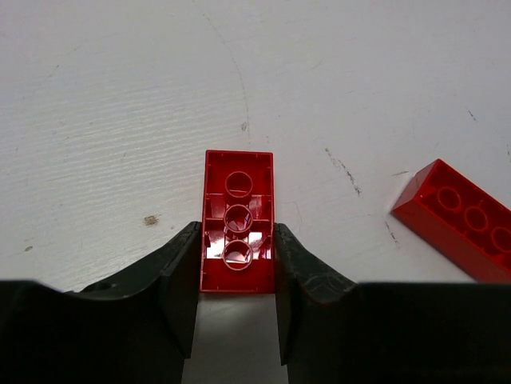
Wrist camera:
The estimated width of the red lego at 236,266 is 3.1 cm.
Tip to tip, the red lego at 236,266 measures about 6.4 cm.
